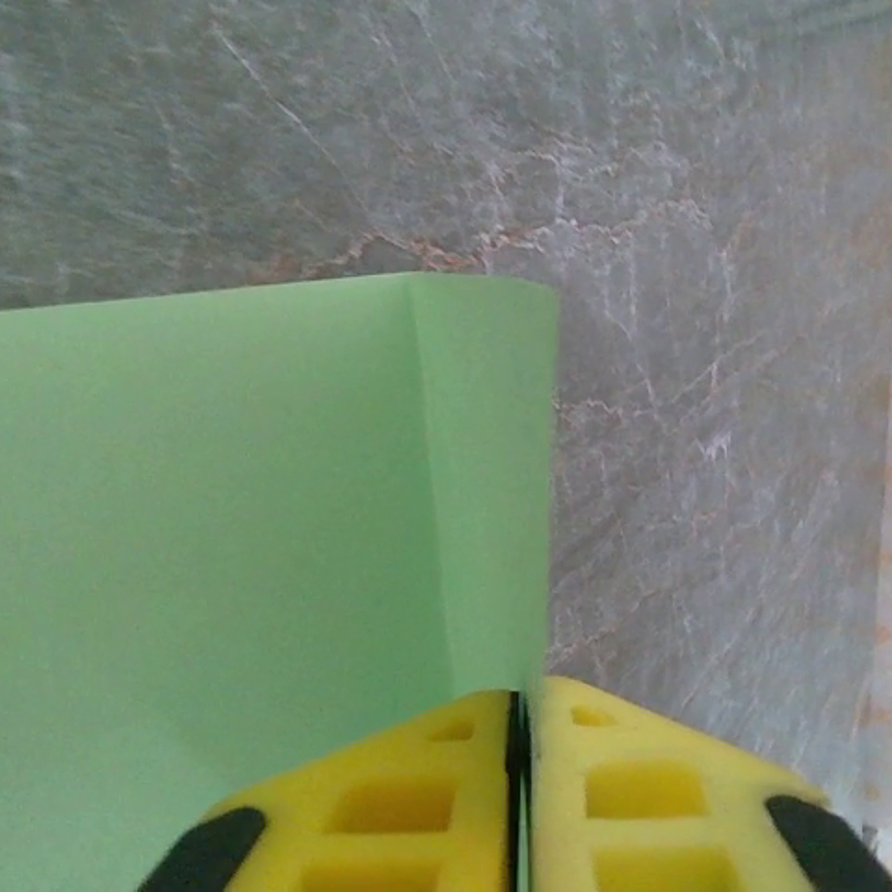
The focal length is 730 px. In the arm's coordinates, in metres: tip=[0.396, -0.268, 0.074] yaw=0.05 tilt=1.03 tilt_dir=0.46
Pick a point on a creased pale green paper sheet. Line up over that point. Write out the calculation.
Creased pale green paper sheet: pixel (244, 515)
Spot straight below the gripper: (214, 620)
Gap right in the image ~ 0.007 m
Gap up in the image ~ 0.018 m
Image right, in the arm's axes = (cos(yaw), sin(yaw)) = (cos(0.05), sin(0.05)) = (0.999, 0.050)
Image up, in the arm's axes = (-sin(yaw), cos(yaw)) = (-0.050, 0.999)
Move = gap right * image right + gap up * image up = 0.007 * (0.999, 0.050) + 0.018 * (-0.050, 0.999) = (0.006, 0.018) m
New position = tip + move = (0.396, -0.268) + (0.006, 0.018) = (0.402, -0.250) m
Length of the move = sqrt(0.006**2 + 0.018**2) = 0.019 m
Lined up before the move (within 0.02 m)? 0.019 < 0.02, so yes
